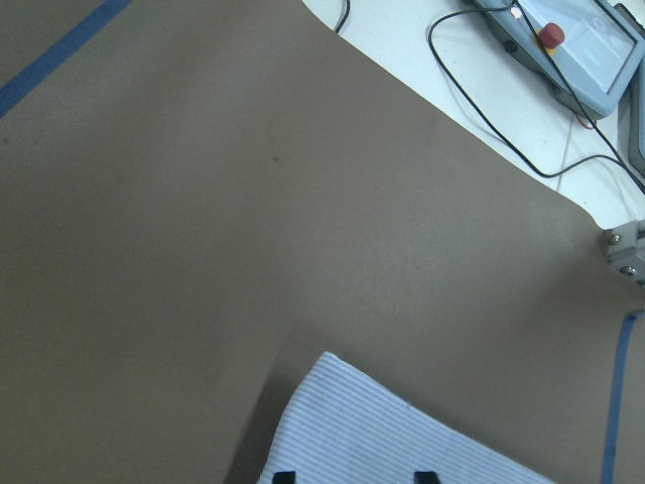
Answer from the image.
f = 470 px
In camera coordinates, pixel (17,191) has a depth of 206 mm.
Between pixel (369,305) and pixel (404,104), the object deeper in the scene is pixel (404,104).
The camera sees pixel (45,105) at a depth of 224 mm.
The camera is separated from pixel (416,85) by 496 mm.
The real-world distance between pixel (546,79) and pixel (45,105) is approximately 580 mm.
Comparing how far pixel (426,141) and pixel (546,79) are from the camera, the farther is pixel (546,79).
